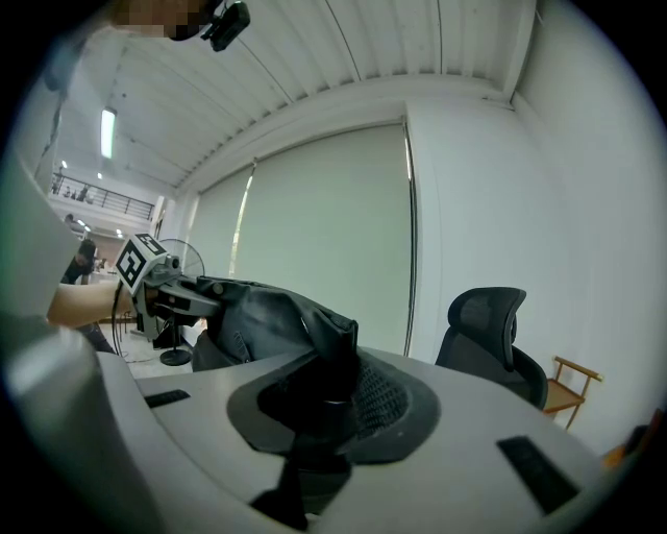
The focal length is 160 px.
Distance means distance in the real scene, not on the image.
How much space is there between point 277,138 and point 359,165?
3.835ft

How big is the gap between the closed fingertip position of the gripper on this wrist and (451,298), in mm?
856

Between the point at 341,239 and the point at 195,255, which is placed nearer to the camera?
the point at 341,239

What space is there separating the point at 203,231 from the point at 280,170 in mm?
1734

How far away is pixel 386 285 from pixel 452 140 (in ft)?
3.86

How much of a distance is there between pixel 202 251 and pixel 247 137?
6.004ft

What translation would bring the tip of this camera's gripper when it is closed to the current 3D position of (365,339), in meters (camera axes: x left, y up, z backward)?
(-0.212, -0.455, -0.952)

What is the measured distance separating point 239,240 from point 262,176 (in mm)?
856

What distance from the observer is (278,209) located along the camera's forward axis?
152.0 centimetres

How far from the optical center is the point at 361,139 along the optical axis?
1.29 meters

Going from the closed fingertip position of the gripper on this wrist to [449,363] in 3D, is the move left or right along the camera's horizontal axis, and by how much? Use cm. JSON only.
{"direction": "right", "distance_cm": 49.1}

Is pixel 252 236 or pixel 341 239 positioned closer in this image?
pixel 341 239

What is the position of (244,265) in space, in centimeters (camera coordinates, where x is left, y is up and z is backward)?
(102.3, 3.2, -160.4)

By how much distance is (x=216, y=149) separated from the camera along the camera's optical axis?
6.164 feet

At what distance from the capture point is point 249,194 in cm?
176.0

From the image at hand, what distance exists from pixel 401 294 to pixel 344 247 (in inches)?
21.45

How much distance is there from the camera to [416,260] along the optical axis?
1.01m

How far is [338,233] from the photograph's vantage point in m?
1.24

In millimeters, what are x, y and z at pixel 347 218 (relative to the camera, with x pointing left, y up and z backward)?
(-89, 401, -1231)

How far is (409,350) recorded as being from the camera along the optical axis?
0.94 m

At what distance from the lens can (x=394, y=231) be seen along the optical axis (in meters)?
1.09

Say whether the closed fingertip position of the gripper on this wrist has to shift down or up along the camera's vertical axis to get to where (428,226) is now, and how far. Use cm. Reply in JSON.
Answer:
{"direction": "up", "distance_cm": 28.3}

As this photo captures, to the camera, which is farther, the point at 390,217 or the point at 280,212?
the point at 280,212

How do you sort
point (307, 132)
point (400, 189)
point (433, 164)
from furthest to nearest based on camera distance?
point (307, 132) > point (400, 189) > point (433, 164)

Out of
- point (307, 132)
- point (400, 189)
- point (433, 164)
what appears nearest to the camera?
point (433, 164)

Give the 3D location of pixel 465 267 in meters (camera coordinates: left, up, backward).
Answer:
(-0.682, 0.004, -0.699)

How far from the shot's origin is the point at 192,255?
62.01 inches
